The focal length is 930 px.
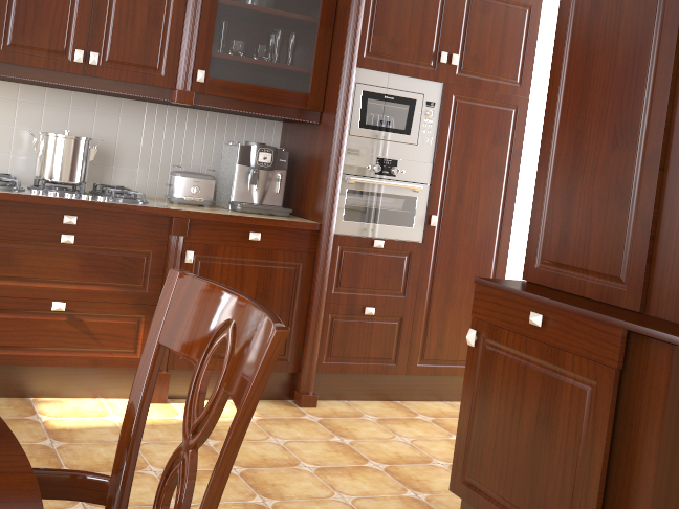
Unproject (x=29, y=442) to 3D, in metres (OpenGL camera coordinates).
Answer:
(-1.06, -0.64, -3.22)

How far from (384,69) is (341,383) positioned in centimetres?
146

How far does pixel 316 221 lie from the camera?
419 cm

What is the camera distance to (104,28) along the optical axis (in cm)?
371

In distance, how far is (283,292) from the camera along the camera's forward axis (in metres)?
4.12

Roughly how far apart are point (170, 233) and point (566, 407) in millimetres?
1915

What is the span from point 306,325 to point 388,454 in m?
0.78

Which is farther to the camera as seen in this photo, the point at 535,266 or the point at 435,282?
the point at 435,282

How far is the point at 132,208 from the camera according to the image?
12.2 feet

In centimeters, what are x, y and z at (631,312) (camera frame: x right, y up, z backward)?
(78, -15, -252)

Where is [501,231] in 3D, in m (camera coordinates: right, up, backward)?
(0.80, 0.11, -4.61)

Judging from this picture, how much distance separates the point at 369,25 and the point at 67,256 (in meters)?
1.67

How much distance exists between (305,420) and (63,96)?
1.80m

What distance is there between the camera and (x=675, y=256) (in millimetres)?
2451

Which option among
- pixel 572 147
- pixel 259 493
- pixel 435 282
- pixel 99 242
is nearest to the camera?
pixel 572 147

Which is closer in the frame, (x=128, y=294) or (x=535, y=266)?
(x=535, y=266)

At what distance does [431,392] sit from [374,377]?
0.33 m

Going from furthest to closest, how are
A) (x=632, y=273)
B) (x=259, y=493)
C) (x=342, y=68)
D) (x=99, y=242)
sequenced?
(x=342, y=68), (x=99, y=242), (x=259, y=493), (x=632, y=273)

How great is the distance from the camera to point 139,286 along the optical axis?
3834 mm

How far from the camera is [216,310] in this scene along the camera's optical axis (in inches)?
41.2

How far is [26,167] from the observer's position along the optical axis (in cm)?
410

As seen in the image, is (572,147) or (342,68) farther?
(342,68)

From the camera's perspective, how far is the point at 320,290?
13.5 ft
